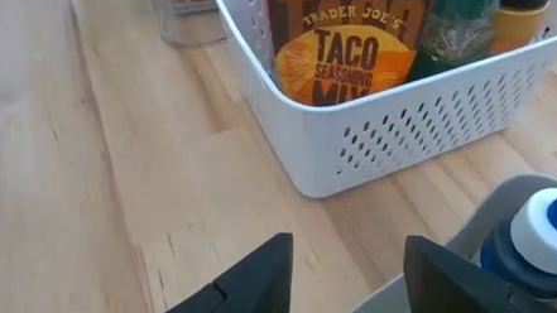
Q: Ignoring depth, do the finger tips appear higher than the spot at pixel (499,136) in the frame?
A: No
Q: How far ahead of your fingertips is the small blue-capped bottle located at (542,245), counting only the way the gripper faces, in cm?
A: Around 2.5 cm
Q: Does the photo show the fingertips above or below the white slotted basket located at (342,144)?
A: Below
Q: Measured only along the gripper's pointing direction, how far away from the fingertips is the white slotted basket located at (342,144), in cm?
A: Around 10.7 cm
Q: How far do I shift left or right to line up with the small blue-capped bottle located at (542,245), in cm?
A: Right 6.5 cm
